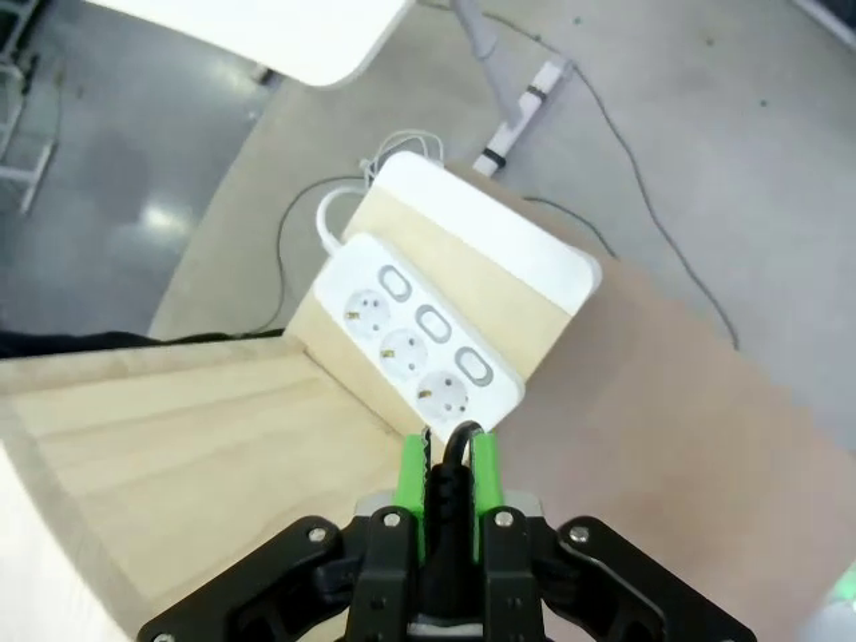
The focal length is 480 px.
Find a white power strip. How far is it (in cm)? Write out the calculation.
Location: (408, 331)
Endpoints: (335, 253), (496, 425)
Size in the image = √((496 - 335)² + (425 - 253)²) = 236 px
True size ≈ 17.6 cm
Distance from the camera = focal length · true size / size in the image = 480 · 17.6 / 236 = 35.8 cm
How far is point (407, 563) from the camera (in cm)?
8.9
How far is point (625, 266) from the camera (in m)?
0.387
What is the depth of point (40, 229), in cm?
225.0
